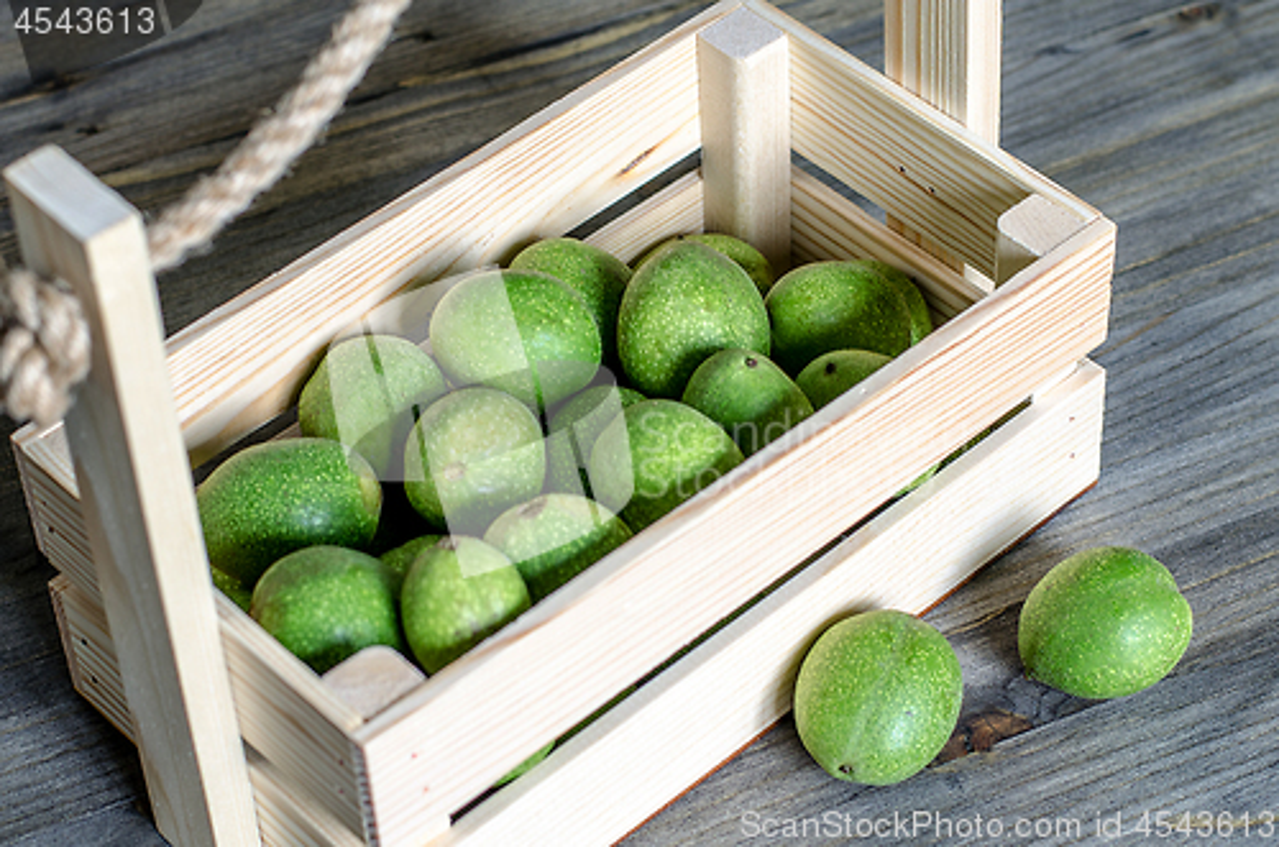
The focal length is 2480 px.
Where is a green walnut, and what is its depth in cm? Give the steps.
Location: (1103, 625)
Edge pixels: (1019, 646), (1185, 602)
Size in the image = √((1185 − 1019)² + (646 − 602)²) = 172 px
True size ≈ 4.7 cm
Distance = focal length × true size / size in the image = 2480 × 4.7 / 172 = 67.8 cm
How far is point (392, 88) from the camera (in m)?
0.95
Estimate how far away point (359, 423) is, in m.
0.70
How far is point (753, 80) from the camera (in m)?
0.76
